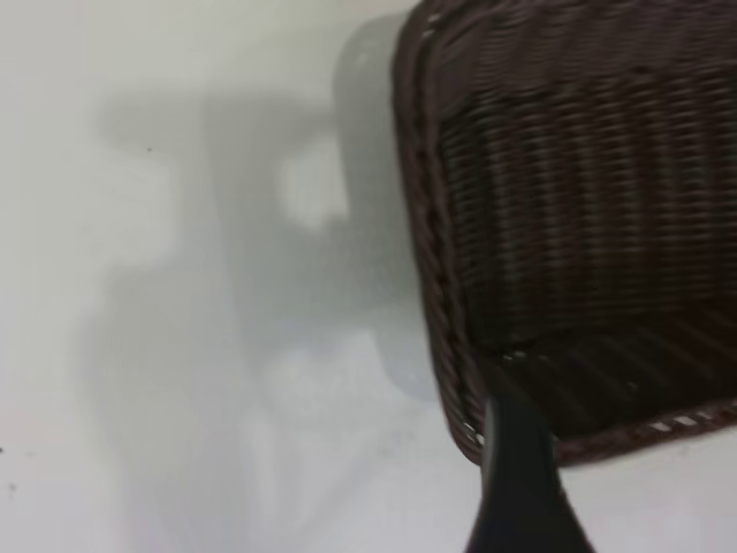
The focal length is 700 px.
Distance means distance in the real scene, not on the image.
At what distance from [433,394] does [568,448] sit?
0.365 ft

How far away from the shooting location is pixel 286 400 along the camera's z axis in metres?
0.38

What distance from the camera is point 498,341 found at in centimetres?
38.4

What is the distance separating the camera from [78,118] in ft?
1.12

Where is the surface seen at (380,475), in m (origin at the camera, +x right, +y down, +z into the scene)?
(0.002, 0.108, 0.399)

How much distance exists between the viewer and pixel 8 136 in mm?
338

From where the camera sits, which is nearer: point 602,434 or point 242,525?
point 602,434

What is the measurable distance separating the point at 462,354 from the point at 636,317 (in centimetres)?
14.8

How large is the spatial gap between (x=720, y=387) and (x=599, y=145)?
0.14m

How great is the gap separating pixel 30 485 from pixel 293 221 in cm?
19.0

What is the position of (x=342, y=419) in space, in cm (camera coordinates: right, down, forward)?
(-1.9, 7.5, 39.0)

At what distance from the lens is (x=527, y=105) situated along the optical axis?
1.196 feet

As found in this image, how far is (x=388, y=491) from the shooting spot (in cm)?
40.1

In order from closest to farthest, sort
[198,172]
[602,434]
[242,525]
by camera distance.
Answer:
[602,434] < [198,172] < [242,525]

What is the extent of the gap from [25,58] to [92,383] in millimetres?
160

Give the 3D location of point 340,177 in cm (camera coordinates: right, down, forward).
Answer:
(-1.9, -5.6, 37.0)

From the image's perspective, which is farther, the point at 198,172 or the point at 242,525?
the point at 242,525

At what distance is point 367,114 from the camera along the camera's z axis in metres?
0.37

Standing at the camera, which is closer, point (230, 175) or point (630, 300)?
point (230, 175)

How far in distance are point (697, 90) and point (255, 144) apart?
23.3 cm

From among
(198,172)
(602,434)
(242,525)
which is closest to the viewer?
(602,434)

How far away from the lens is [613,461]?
425 millimetres

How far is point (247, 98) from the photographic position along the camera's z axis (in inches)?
13.98
